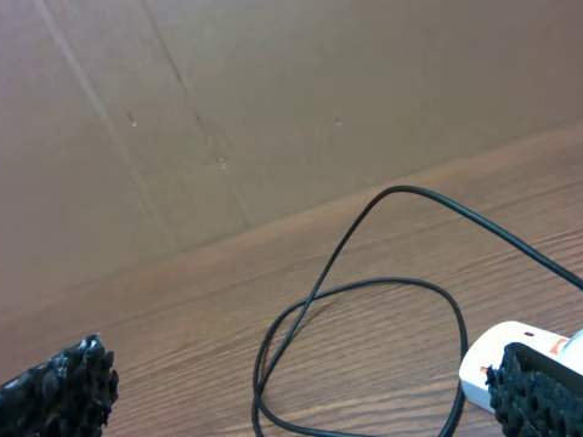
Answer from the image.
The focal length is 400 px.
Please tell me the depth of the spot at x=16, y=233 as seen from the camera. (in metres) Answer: 0.707 m
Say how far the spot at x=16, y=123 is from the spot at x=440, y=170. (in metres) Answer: 0.653 m
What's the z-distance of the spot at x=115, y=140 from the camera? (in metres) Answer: 0.622 m
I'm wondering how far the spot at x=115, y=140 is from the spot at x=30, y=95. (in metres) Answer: 0.136 m
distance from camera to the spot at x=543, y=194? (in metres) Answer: 0.425 m
